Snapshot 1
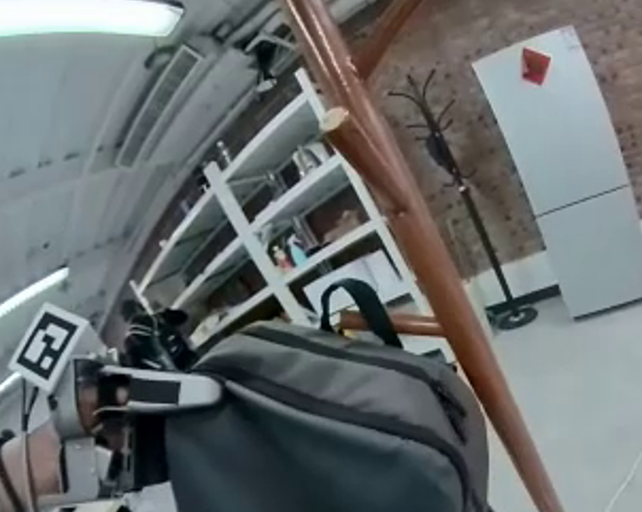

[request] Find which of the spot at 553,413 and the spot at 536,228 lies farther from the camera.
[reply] spot at 536,228
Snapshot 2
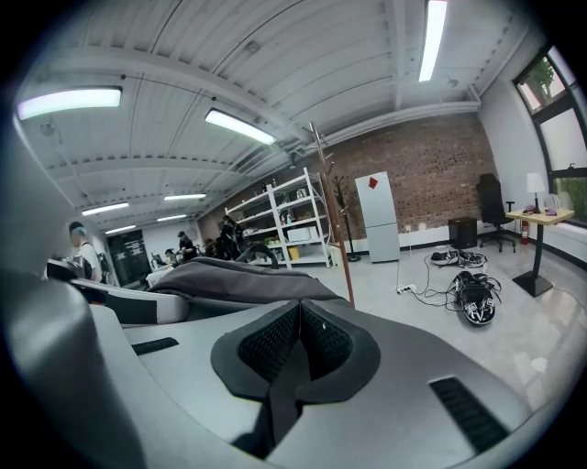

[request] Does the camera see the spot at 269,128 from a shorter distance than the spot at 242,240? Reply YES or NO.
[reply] YES
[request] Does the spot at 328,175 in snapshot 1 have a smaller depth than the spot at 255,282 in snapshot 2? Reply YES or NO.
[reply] NO
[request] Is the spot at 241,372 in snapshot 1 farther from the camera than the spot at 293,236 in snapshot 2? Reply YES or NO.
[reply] NO
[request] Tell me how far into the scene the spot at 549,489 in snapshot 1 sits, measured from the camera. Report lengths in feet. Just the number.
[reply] 0.7
